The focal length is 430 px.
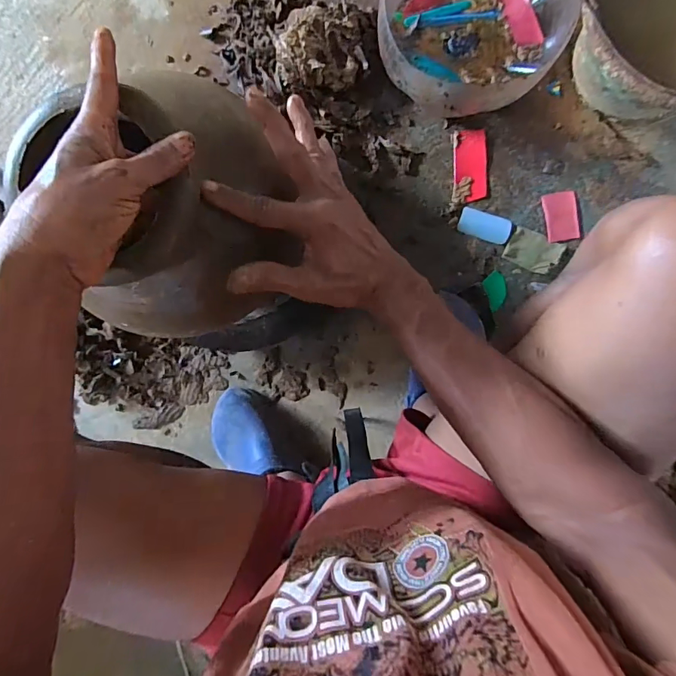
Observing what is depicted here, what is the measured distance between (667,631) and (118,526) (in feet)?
1.356

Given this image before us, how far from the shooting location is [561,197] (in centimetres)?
65.2

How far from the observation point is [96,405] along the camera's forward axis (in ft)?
2.444

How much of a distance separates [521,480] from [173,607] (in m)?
0.339

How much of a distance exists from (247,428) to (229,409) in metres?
0.040

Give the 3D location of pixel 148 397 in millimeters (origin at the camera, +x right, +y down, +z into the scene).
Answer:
(-324, 95, 730)

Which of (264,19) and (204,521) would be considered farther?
(264,19)

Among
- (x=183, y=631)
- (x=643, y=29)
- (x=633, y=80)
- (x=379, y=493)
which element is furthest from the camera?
(x=643, y=29)

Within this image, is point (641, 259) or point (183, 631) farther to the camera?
point (183, 631)

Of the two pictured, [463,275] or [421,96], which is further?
[463,275]

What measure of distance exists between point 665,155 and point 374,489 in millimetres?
653

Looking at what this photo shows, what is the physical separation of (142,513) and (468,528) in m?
0.310

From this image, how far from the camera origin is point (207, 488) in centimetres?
46.7

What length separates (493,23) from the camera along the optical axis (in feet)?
1.975

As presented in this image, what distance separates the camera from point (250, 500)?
19.25 inches

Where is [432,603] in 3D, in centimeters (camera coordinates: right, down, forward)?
(5.1, 14.6, 26.7)

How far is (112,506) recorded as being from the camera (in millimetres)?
425

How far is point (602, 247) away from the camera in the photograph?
1.084 feet

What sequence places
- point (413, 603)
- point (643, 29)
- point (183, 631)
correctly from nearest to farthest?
point (413, 603), point (183, 631), point (643, 29)

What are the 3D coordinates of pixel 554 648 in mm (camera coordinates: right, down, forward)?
(91, 130, 208)

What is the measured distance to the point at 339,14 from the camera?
58.4 centimetres

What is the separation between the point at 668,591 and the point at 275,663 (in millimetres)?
199

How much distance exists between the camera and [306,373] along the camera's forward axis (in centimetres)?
71.6
